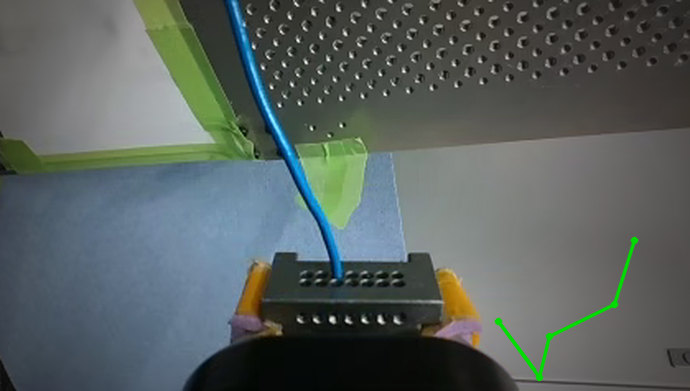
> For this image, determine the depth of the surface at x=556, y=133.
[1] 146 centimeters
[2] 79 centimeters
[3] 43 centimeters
[3]
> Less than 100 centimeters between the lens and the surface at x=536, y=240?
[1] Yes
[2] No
[1]
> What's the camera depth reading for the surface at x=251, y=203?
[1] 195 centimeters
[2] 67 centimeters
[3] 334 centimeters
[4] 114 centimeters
[2]
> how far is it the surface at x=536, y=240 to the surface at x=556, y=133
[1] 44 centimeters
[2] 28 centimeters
[2]
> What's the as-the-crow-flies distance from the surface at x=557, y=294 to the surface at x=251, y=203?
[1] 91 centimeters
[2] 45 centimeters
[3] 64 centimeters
[2]
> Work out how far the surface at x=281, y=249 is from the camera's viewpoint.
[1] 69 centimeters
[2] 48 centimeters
[1]
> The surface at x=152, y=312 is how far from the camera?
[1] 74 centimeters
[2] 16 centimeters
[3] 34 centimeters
[1]
